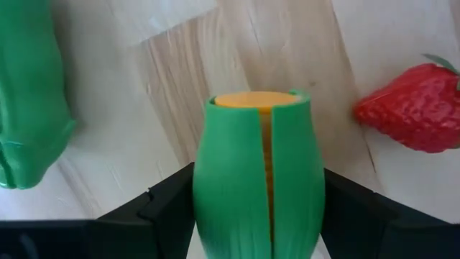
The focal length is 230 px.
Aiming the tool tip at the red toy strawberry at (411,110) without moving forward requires 56 mm right and 34 mm up.
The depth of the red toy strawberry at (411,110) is 85 mm.
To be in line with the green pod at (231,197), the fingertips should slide 10 mm left.
